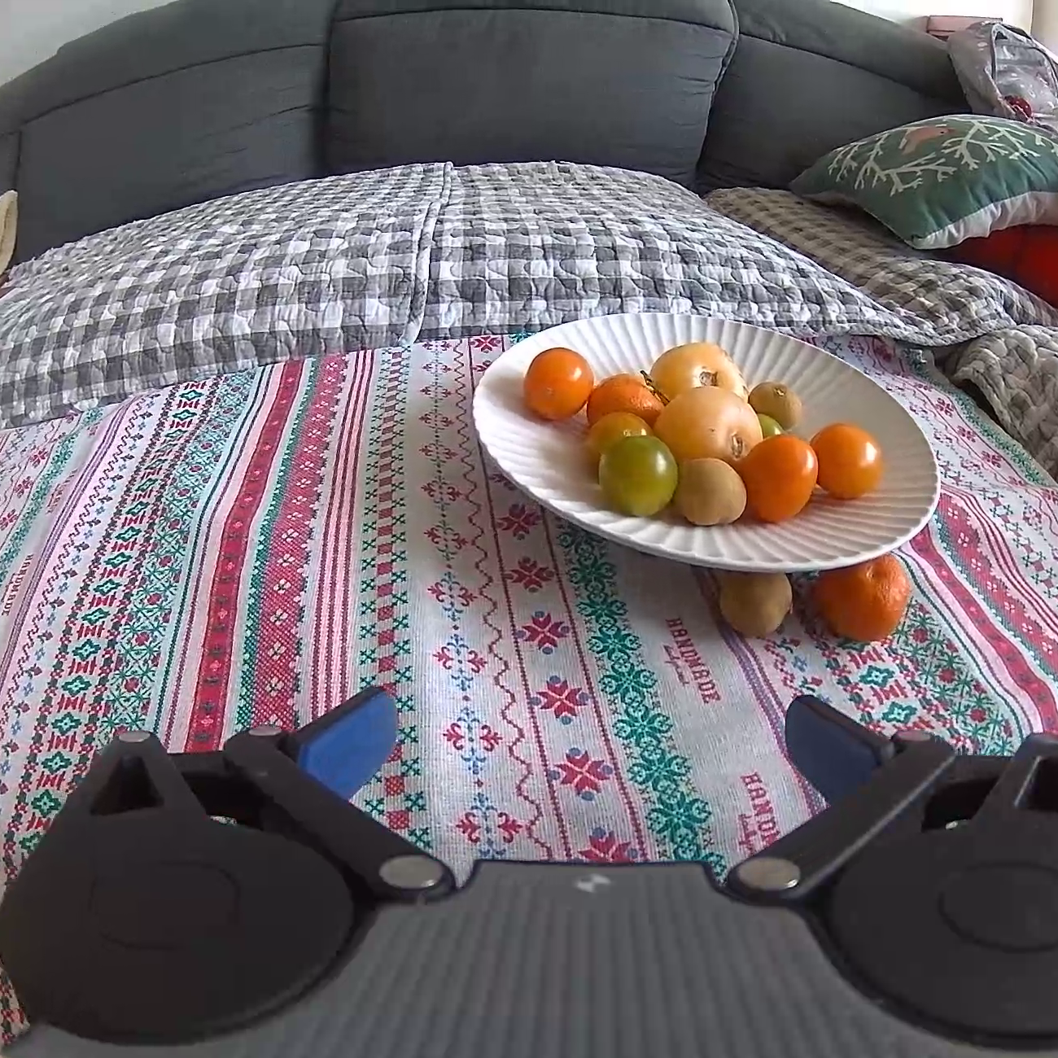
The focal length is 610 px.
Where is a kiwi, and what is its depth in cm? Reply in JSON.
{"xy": [754, 603], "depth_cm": 21.3}
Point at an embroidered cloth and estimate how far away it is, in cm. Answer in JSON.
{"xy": [203, 530], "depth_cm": 23.3}
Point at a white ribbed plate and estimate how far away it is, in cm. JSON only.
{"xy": [521, 456], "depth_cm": 23.7}
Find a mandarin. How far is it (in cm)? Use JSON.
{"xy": [863, 596], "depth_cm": 20.8}
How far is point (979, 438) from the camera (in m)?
0.354
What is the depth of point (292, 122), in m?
0.634
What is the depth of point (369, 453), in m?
0.283
